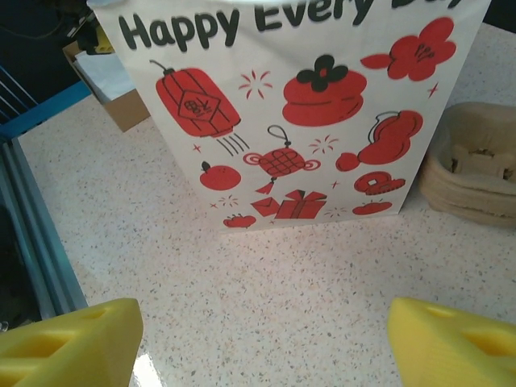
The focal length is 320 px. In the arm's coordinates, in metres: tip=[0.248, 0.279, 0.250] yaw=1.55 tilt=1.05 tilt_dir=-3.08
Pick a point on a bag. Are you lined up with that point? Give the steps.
Bag: at (305, 102)
Where the gripper would land if it went straight down: (300, 374)
Offset right in the image ≈ 0.022 m
Offset up in the image ≈ 0.147 m
Image right, in the arm's axes = (cos(yaw), sin(yaw)) = (cos(1.55), sin(1.55)) = (0.021, 1.000)
Image up, in the arm's axes = (-sin(yaw), cos(yaw)) = (-1.000, 0.021)
Move = offset right * image right + offset up * image up = 0.022 * (0.021, 1.000) + 0.147 * (-1.000, 0.021) = (-0.147, 0.025) m
Target = tip + move = (0.248, 0.279) + (-0.147, 0.025) = (0.101, 0.304) m
Length of the move = sqrt((-0.147)^2 + 0.025^2) = 0.149 m
Lined up (within 0.02 m)? 0.149 >= 0.02, so no
